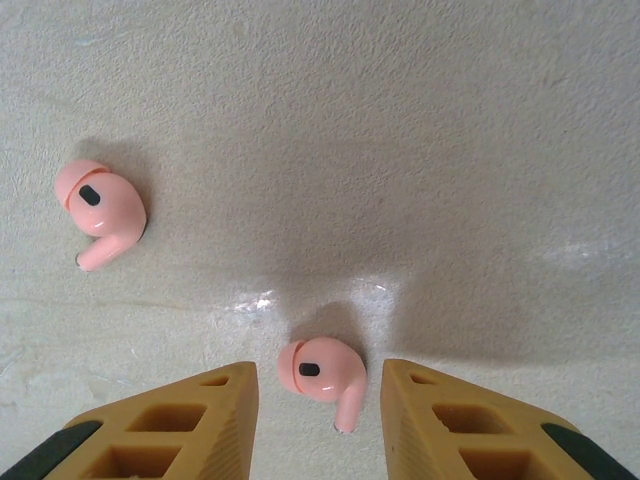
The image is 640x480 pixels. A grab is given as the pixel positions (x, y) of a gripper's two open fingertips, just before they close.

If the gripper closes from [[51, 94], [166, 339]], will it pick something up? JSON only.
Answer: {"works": false, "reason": "slips"}

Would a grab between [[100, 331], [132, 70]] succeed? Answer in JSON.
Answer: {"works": true}

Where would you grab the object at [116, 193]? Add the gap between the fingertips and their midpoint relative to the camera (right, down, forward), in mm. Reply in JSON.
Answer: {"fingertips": [[33, 222], [177, 168]], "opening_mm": 50, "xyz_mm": [-55, -10, 98]}

